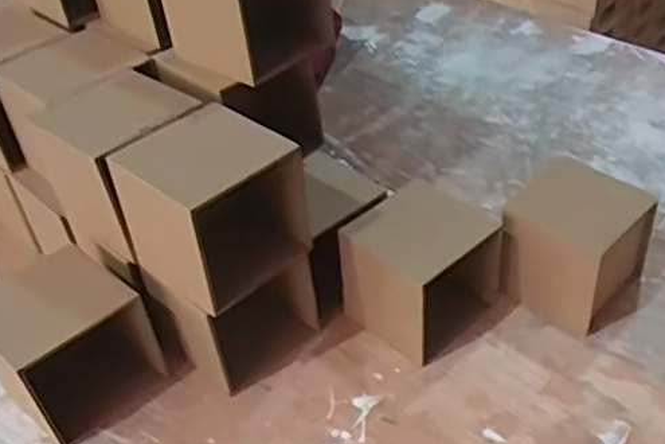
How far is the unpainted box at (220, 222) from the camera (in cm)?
63.3
